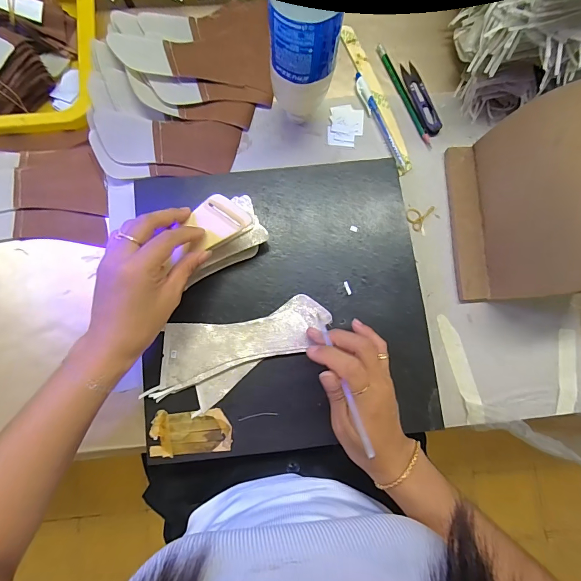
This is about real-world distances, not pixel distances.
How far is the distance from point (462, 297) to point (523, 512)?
3.568 ft

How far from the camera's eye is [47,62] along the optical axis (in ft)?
1.364

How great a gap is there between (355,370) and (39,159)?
16.99 inches

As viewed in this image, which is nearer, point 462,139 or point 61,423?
point 61,423

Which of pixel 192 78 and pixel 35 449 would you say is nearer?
pixel 35 449

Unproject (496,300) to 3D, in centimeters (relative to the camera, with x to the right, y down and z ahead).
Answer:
(22.9, 1.1, 39.1)

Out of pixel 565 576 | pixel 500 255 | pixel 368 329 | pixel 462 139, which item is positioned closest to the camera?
pixel 368 329

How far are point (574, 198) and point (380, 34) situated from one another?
1.018ft

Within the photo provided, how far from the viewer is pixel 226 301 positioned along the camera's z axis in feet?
1.243

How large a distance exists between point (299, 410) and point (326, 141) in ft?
1.033

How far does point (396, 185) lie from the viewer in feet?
1.319

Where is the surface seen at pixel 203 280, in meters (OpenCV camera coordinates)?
(-0.094, -0.011, 0.381)

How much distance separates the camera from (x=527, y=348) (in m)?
0.407

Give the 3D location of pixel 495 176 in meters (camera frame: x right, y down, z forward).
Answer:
(0.225, -0.126, 0.388)

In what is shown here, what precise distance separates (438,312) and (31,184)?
0.492 metres

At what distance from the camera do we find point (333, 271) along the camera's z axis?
0.388m

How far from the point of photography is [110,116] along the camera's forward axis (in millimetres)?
387

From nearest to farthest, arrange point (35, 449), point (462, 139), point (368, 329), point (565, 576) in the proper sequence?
point (35, 449) → point (368, 329) → point (462, 139) → point (565, 576)

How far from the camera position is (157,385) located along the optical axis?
0.363 m

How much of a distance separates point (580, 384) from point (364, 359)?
284 millimetres

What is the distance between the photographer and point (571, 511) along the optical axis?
108.0 cm

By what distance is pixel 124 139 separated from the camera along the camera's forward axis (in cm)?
39.8

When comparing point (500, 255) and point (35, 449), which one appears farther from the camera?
point (500, 255)
